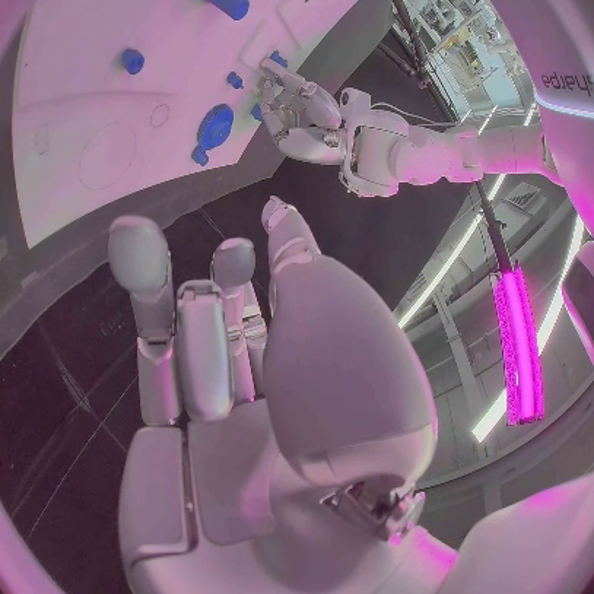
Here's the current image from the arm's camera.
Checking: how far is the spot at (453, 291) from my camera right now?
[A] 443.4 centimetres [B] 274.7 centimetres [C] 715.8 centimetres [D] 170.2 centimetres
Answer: [B]
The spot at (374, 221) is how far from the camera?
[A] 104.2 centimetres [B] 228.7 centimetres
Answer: [A]
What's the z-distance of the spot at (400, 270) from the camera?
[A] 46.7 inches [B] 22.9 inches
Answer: [A]
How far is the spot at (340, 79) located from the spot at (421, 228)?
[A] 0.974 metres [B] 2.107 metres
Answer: [A]
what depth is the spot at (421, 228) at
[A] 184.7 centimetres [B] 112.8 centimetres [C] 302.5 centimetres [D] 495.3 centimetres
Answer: [B]
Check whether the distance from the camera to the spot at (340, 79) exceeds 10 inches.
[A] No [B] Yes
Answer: [B]
